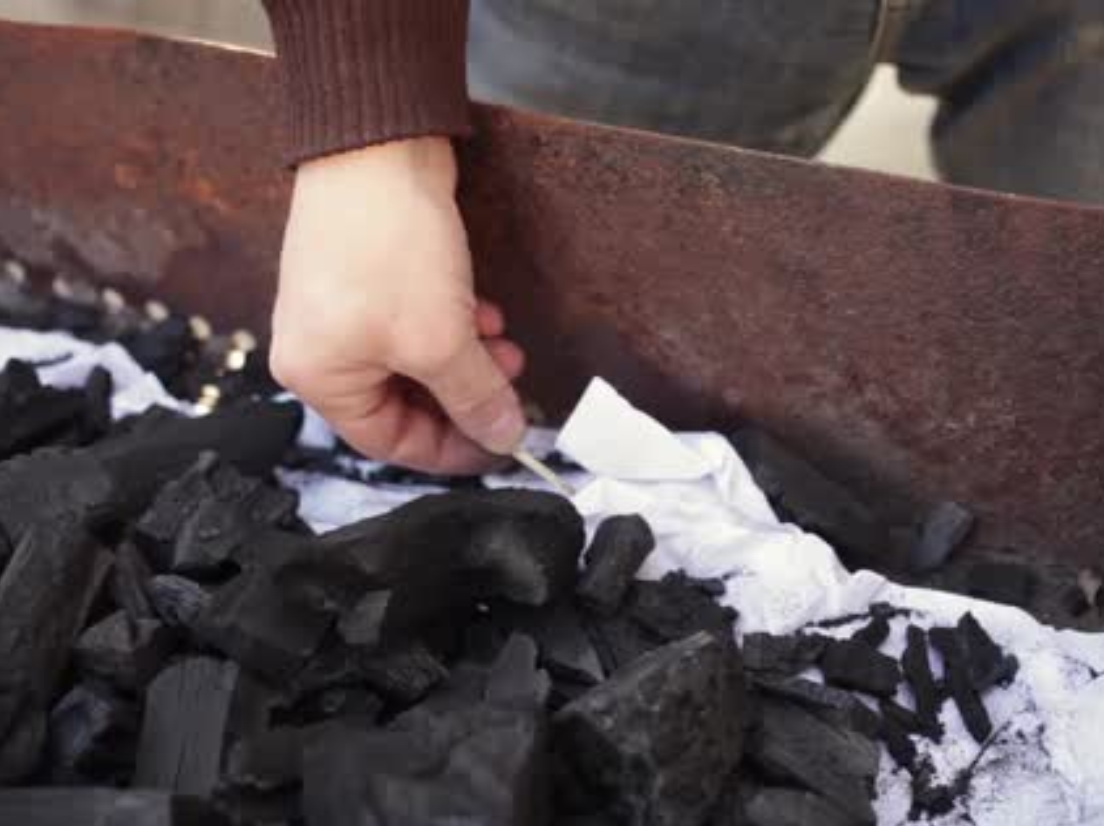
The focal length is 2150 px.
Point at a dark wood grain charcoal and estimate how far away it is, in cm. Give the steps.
Location: (438, 565)
Endpoints: (286, 592), (582, 531)
Span in pixels = sqrt((582 - 286)^2 + (592 - 531)^2) = 302 px
True span ≈ 11.5 cm
Distance from the camera = focal length * true span / span in pixels = 2150 * 11.5 / 302 = 81.9 cm
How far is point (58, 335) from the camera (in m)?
1.044
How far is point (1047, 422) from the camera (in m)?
0.871
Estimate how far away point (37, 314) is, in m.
1.065
